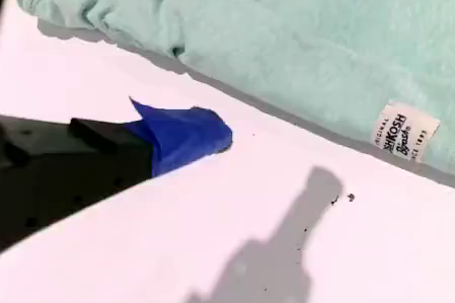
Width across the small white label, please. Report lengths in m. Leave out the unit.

0.019

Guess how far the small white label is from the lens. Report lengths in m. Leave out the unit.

0.160

